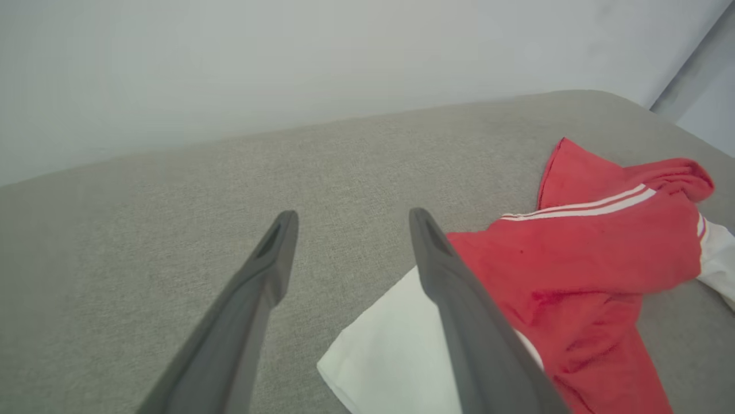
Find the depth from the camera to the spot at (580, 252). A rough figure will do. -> About 21 cm
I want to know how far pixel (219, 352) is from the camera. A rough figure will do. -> About 6 cm
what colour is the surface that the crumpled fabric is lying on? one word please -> grey
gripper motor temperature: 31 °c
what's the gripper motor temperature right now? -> the gripper motor is at 31 °c.
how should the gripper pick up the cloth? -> pinch a raised fold gently
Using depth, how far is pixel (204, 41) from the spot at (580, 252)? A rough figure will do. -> About 54 cm
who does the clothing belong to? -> i can't tell who owns it from a photo.
